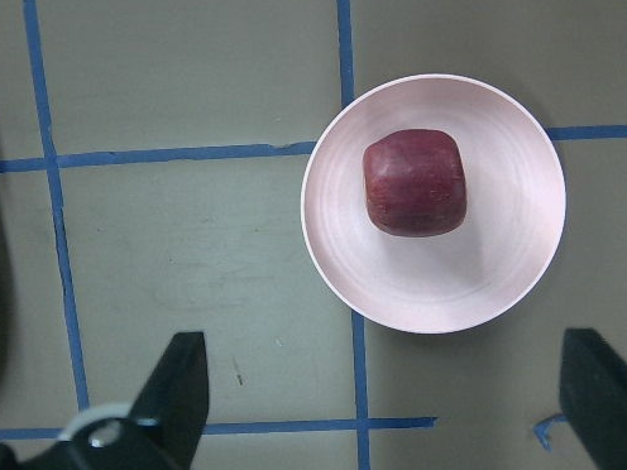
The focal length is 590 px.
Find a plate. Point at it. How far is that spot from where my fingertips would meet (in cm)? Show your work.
Where the fingertips would meet: pixel (382, 345), depth ~ 15.9 cm
Plate: pixel (451, 281), depth ~ 47.0 cm
Ahead = object depth - fingertip depth = 47.0 - 15.9 = 31.1 cm
Right of the fingertips ~ 7.7 cm
Down from the fingertips ~ 2.4 cm
Total distance = sqrt(ahead**2 + right**2 + down**2) = sqrt(31.1**2 + 7.7**2 + 2.4**2) = 32.1 cm
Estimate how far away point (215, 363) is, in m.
0.499
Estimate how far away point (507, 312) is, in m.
0.484
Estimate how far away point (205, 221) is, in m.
0.477
